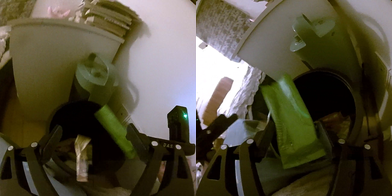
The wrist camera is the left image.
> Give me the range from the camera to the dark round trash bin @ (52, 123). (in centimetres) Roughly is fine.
Around 24 cm.
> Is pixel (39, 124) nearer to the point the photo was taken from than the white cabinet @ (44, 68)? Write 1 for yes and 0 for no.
0
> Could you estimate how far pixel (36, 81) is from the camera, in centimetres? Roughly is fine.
Around 42 cm.
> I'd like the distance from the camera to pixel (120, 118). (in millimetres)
Around 527 mm.
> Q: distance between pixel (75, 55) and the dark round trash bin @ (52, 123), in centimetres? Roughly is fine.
Around 33 cm.
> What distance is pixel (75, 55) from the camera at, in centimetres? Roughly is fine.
Around 41 cm.
